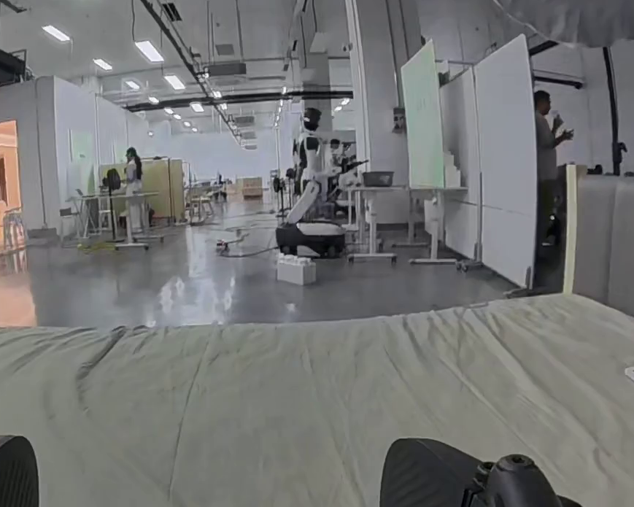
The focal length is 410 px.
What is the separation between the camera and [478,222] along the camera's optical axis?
11.718ft

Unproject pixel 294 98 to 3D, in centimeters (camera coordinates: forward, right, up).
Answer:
(687.8, -30.9, 265.7)

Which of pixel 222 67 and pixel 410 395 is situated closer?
pixel 410 395

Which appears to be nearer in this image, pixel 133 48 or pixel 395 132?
pixel 395 132

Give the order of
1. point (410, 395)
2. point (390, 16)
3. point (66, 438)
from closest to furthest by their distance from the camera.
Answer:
point (66, 438) → point (410, 395) → point (390, 16)

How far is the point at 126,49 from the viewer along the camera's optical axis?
6.491 meters

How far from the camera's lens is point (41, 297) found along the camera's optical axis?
2.984 meters

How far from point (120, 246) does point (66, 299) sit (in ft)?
7.403

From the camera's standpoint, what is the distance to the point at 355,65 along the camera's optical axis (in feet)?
19.269

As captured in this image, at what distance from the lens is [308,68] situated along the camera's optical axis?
698.0 centimetres

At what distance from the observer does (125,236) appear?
5.492 meters

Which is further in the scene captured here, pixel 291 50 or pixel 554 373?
pixel 291 50

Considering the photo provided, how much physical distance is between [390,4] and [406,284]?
15.037ft

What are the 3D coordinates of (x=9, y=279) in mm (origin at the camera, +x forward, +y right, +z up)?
(3526, -3202, -290)

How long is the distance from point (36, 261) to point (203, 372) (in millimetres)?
4867

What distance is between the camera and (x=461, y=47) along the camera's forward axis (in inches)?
249.69

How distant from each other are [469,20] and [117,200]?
6.615m

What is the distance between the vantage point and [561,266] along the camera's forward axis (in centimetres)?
400.3

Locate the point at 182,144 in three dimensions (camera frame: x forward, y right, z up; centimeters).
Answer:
(678.4, -228.9, 192.7)

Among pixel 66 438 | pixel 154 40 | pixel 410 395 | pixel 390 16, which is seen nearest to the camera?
pixel 66 438

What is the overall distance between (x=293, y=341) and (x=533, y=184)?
237.5cm

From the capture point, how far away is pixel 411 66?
13.984 ft

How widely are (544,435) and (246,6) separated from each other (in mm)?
7845
